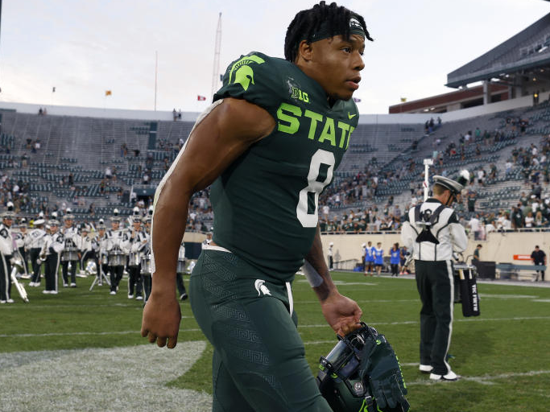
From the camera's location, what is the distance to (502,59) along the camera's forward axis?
45.6 m

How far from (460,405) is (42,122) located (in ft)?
171

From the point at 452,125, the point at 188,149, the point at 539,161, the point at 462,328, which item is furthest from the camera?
the point at 452,125

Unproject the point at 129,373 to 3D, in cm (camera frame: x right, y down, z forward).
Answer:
(-134, 155, 596)

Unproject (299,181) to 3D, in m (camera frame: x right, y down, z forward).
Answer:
(0.08, -0.08, 2.10)

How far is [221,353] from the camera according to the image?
2.00 meters

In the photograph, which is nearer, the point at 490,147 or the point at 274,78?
the point at 274,78

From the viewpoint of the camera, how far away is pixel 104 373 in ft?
19.5

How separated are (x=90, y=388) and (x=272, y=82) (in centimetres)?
415

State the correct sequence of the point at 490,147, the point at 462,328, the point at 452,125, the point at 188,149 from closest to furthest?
the point at 188,149 → the point at 462,328 → the point at 490,147 → the point at 452,125

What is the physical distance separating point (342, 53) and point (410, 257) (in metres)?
4.79

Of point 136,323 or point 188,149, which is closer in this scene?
point 188,149

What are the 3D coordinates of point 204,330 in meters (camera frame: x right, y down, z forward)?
(-0.23, 0.40, 2.06)

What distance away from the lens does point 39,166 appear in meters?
47.7

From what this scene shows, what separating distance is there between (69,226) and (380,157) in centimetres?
3422

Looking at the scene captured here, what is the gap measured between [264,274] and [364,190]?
39679mm

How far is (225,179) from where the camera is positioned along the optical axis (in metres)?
2.10

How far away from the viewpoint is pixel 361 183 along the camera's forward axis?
4365 centimetres

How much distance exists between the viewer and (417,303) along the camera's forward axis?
45.7ft

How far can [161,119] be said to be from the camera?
55053 mm

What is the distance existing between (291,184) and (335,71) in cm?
42

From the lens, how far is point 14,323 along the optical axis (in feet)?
31.6

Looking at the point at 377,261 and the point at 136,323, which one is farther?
the point at 377,261
